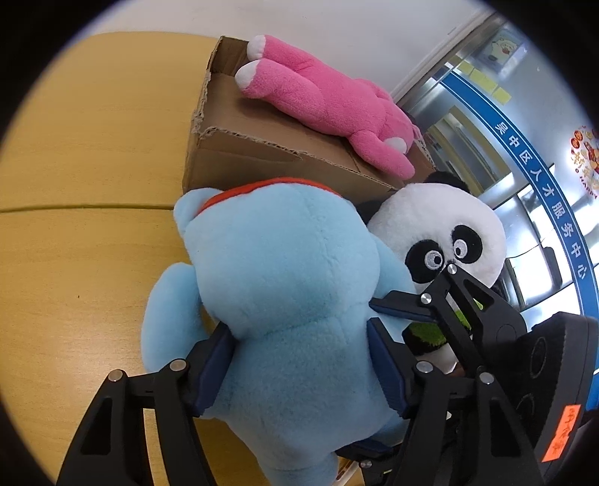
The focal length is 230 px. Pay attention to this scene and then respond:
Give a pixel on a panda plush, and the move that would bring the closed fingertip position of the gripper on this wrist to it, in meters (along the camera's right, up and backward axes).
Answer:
[445,232], offset (0.114, 0.055, -0.025)

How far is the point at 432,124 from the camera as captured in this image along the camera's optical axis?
2.701 feet

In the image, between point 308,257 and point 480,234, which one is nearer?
point 308,257

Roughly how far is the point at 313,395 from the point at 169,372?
5.8cm

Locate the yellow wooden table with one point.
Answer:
(86,238)

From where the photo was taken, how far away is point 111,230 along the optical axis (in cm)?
13.9

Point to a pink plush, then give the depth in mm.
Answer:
(328, 100), 286 mm

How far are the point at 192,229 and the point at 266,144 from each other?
6.6 centimetres

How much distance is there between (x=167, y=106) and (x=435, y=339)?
381 mm

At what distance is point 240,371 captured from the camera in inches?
3.54

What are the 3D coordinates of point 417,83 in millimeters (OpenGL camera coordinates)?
(566, 850, -765)

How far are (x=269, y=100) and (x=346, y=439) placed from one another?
0.360 meters

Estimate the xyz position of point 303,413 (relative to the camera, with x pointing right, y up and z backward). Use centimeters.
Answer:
(0.1, -6.5, -8.0)

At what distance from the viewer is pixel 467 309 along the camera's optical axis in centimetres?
12.1

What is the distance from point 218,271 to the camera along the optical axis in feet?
0.303

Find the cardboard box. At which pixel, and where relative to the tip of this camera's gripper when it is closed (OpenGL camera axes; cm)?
(240, 150), offset (-3.7, 10.0, 0.5)

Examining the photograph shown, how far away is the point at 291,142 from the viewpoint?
28.9cm

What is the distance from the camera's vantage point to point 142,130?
0.179 metres

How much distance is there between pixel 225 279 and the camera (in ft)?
0.299

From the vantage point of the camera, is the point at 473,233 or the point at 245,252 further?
the point at 473,233

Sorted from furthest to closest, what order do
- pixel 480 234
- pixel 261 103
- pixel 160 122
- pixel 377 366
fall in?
1. pixel 261 103
2. pixel 160 122
3. pixel 480 234
4. pixel 377 366
